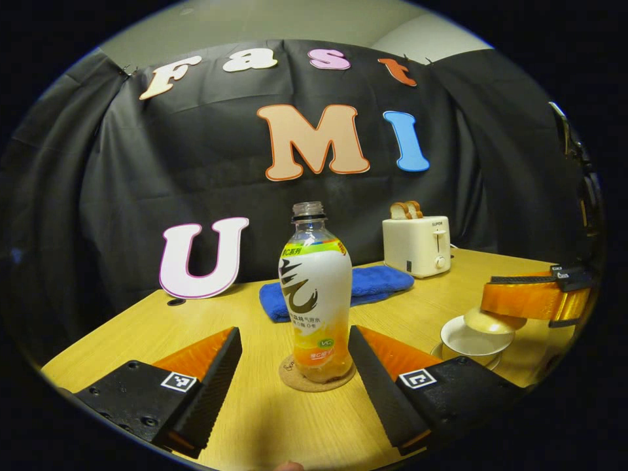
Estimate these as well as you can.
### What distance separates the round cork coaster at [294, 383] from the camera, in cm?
Around 17.2 centimeters

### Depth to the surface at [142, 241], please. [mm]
Around 522 millimeters

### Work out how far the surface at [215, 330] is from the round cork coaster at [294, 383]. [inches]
Around 7.8 inches

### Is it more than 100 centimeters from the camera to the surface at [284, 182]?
No

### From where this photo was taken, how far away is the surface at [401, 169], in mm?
Around 747 millimeters

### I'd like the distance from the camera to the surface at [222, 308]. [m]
Around 0.403 meters

